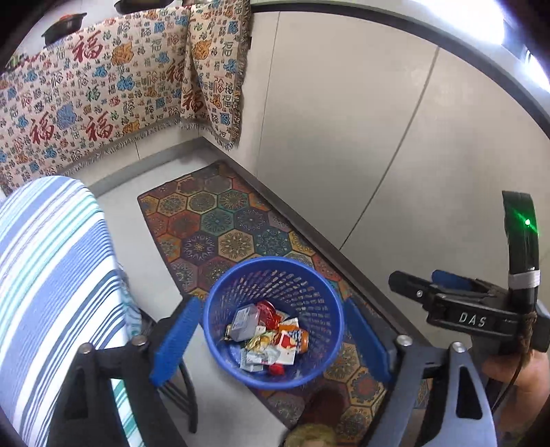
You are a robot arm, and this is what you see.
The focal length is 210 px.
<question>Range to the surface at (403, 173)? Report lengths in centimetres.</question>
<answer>The depth is 36.4 centimetres.</answer>
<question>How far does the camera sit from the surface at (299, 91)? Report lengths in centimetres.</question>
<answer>Depth: 44.7 centimetres.</answer>
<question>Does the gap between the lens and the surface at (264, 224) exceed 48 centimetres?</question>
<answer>yep</answer>
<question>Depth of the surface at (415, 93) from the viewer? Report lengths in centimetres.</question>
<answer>The depth is 25.1 centimetres.</answer>
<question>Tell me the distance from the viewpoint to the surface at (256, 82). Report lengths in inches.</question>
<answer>Somewhere near 20.8 inches.</answer>
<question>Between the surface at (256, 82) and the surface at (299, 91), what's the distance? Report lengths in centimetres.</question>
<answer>About 18.0 centimetres, straight-line.</answer>
